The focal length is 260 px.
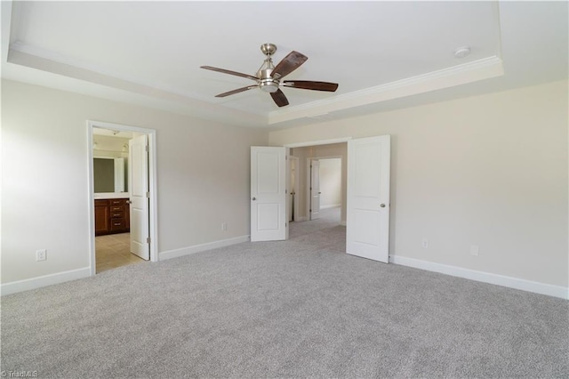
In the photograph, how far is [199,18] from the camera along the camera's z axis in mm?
2152

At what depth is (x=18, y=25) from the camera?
224 centimetres

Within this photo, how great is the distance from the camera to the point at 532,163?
308 cm

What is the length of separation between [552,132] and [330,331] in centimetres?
333

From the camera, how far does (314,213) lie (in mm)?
8938

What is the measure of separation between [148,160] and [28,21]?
7.25ft

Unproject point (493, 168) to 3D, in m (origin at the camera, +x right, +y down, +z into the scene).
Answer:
(2.68, -0.27, 3.32)

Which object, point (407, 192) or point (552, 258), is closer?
point (552, 258)

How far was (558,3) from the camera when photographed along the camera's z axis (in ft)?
5.43

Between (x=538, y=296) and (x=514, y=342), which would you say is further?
(x=538, y=296)

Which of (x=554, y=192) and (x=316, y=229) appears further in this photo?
(x=316, y=229)

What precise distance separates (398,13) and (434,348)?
267cm

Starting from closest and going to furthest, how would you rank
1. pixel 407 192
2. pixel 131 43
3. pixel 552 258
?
pixel 131 43 < pixel 552 258 < pixel 407 192

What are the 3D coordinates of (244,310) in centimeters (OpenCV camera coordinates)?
(-40, 123, 264)

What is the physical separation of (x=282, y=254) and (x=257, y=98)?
2690mm

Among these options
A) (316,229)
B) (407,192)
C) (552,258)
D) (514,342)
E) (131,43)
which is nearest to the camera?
(514,342)

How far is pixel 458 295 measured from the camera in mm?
2973

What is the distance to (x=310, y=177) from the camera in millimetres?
8672

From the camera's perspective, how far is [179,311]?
2600mm

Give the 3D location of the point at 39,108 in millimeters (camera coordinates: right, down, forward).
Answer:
(-2937, -975, 3111)

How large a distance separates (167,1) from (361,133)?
134 inches

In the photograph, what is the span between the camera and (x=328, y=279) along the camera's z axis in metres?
3.44

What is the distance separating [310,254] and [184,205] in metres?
2.40
